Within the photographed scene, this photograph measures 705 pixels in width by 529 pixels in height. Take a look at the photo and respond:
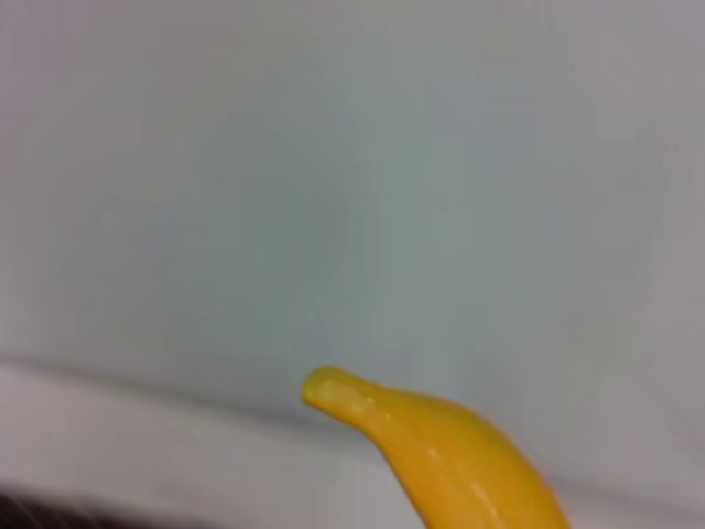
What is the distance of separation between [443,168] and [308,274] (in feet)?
0.276

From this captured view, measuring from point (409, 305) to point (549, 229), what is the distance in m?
0.074

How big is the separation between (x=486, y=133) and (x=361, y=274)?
8.8 cm

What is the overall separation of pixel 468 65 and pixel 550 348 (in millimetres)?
135

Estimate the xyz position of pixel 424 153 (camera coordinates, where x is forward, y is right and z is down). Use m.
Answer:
(0.271, 0.026, -0.046)

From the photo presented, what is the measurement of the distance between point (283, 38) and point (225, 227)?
92 mm

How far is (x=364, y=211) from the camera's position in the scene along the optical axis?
0.290 metres

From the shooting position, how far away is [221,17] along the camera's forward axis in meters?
0.257

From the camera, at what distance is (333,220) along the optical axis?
0.972 ft

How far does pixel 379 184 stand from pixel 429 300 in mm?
62

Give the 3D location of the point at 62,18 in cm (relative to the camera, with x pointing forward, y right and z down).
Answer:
(26.9, -11.9, -9.9)

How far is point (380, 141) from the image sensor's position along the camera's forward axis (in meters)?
0.273

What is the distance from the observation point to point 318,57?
0.262 metres

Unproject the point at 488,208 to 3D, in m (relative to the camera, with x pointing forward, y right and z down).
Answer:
(0.277, 0.053, -0.024)

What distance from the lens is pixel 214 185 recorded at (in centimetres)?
29.7

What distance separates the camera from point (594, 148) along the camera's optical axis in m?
0.257

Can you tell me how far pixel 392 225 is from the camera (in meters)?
0.291

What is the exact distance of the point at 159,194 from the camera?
306mm
